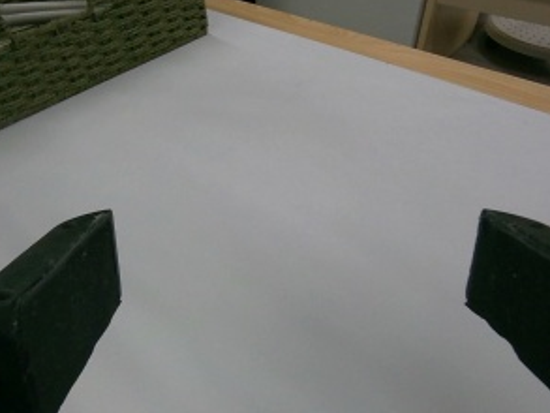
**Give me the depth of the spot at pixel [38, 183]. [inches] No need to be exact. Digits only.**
13

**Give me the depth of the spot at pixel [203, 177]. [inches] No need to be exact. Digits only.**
13

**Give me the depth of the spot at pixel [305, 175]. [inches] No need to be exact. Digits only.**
13

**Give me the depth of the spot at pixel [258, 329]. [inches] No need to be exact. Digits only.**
9

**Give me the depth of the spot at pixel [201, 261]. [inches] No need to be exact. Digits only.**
10

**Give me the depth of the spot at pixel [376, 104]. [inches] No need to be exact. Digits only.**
15

